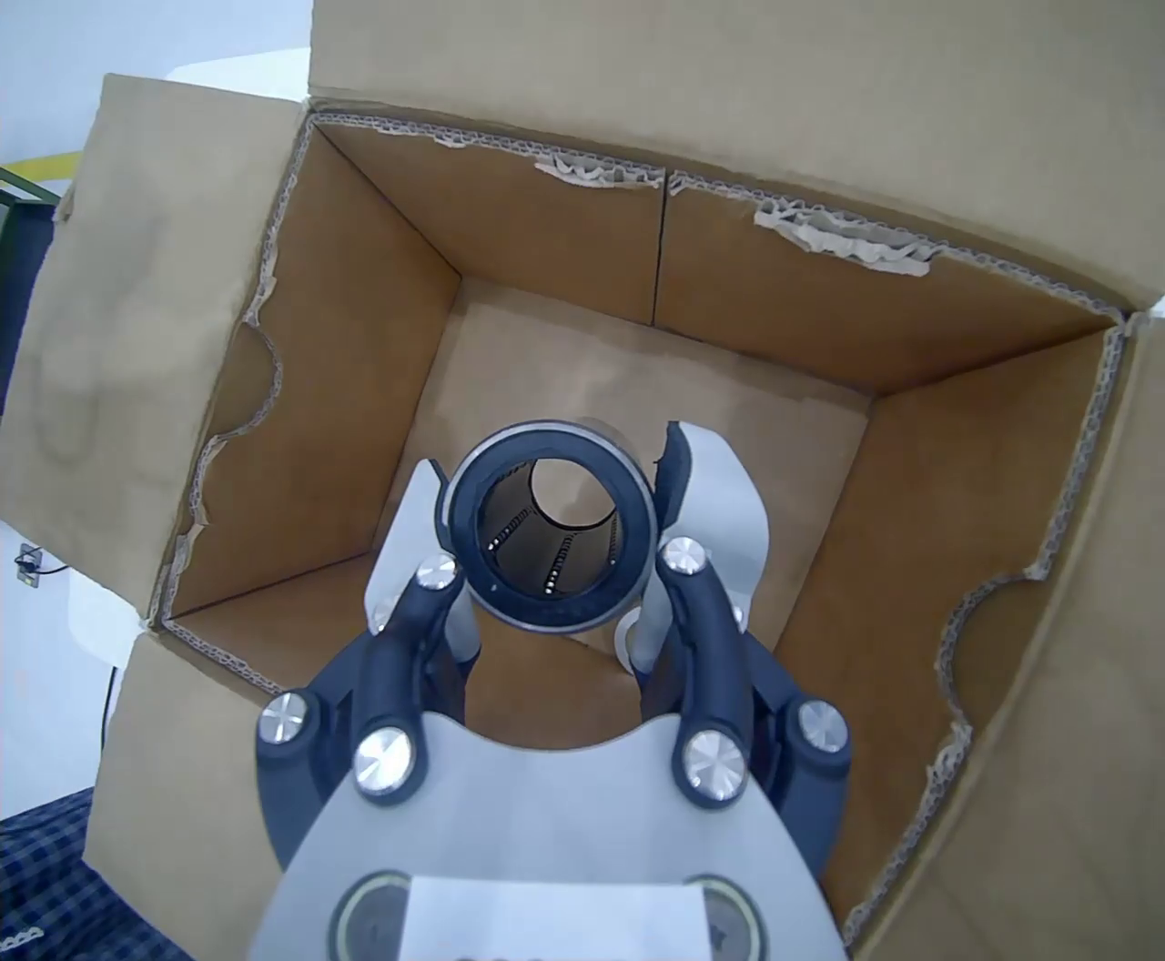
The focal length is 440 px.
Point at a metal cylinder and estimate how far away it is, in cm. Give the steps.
Position in the image: (555, 606)
Endpoints: (495, 433), (610, 620)
Size in pixels = √((610 - 495)² + (620 - 433)²) = 220 px
Actual size ≈ 4.9 cm
Distance = focal length × actual size / size in pixels = 440 × 4.9 / 220 = 9.8 cm
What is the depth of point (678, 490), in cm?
8.8
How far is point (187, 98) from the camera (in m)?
0.165
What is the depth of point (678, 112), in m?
0.125
